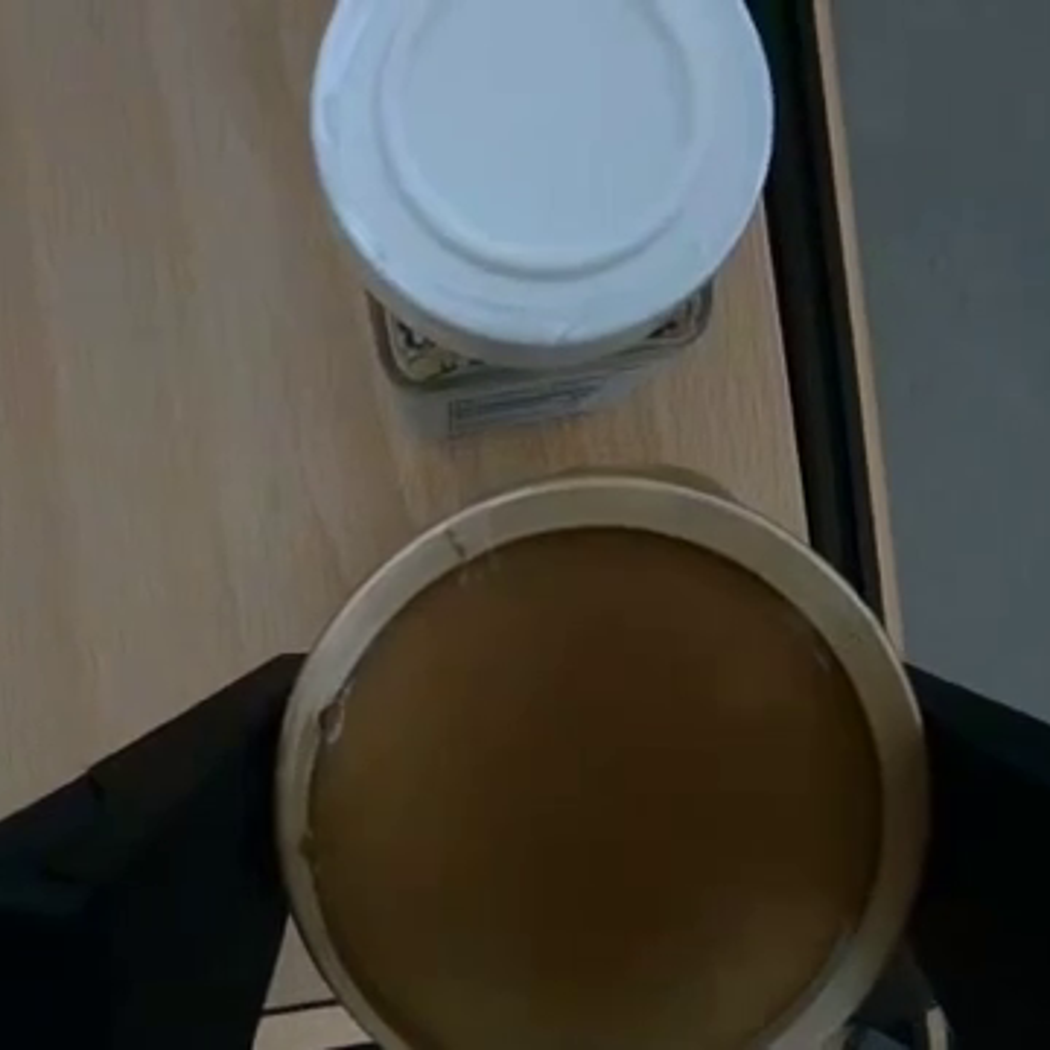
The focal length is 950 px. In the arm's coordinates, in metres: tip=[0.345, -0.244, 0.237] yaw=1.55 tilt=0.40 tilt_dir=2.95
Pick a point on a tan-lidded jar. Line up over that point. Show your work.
Tan-lidded jar: at (605, 774)
Spot straight below the gripper: (587, 691)
Error right in the image ≈ -0.002 m
Error up in the image ≈ -0.004 m
Image right, in the arm's axes = (cos(yaw), sin(yaw)) = (cos(1.55), sin(1.55)) = (0.021, 1.000)
Image up, in the arm's axes = (-sin(yaw), cos(yaw)) = (-1.000, 0.021)
Move = error right × image right + error up × image up = -0.002 × (0.021, 1.000) + (-0.004) × (-1.000, 0.021) = (0.004, -0.002) m
Goal = tip + move = (0.345, -0.244) + (0.004, -0.002) = (0.349, -0.246) m
Distance to move = √(0.004² + (-0.002)²) = 0.004 m
Already lined up (within 0.02 m)? 0.004 < 0.02, so yes
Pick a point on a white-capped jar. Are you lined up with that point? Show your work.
White-capped jar: at (543, 161)
Spot straight below the gripper: (587, 691)
Error right in the image ≈ -0.007 m
Error up in the image ≈ 0.052 m
Image right, in the arm's axes = (cos(yaw), sin(yaw)) = (cos(1.55), sin(1.55)) = (0.021, 1.000)
Image up, in the arm's axes = (-sin(yaw), cos(yaw)) = (-1.000, 0.021)
Move = error right × image right + error up × image up = -0.007 × (0.021, 1.000) + 0.052 × (-1.000, 0.021) = (-0.052, -0.006) m
Goal = tip + move = (0.345, -0.244) + (-0.052, -0.006) = (0.293, -0.250) m
Distance to move = √((-0.052)² + (-0.006)²) = 0.052 m
Lined up (within 0.02 m)? 0.052 ≥ 0.02, so no
